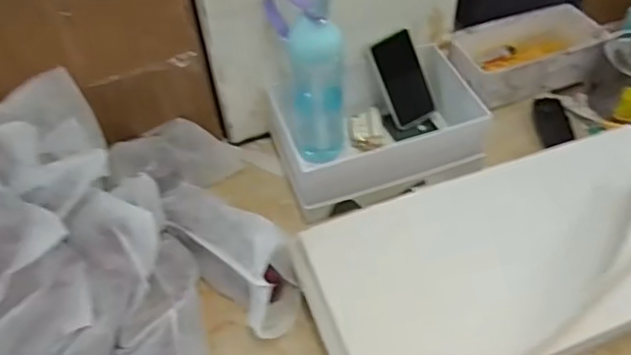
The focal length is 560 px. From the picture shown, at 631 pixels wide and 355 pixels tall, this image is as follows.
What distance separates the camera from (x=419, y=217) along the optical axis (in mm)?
808

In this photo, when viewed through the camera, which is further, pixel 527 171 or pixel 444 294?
pixel 527 171

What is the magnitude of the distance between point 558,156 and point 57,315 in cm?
74.8

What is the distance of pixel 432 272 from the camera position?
703 millimetres

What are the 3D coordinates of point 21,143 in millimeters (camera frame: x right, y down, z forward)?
(-368, -43, 708)

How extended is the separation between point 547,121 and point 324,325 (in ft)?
1.743

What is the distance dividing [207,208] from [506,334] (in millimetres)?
429

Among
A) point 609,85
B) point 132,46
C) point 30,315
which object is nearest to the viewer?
point 30,315

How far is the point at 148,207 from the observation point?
76.4 centimetres

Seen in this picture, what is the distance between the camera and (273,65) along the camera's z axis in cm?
84.1

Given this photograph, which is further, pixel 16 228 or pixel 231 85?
pixel 231 85

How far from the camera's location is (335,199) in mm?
838

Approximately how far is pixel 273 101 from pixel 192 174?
0.170 m

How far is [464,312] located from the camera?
67.7cm

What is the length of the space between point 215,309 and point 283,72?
0.361 m

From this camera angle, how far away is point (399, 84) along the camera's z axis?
922 millimetres

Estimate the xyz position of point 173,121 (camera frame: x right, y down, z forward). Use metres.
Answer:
(-0.226, -0.091, 0.898)

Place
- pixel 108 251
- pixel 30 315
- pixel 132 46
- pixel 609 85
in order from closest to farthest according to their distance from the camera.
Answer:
pixel 30 315 < pixel 108 251 < pixel 132 46 < pixel 609 85

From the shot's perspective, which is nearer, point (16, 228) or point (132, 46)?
point (16, 228)

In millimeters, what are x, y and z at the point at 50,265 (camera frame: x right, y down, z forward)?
(-309, 102, 662)

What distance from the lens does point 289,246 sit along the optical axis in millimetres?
752

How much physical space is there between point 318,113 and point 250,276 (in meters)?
0.308

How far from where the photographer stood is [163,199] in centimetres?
82.2
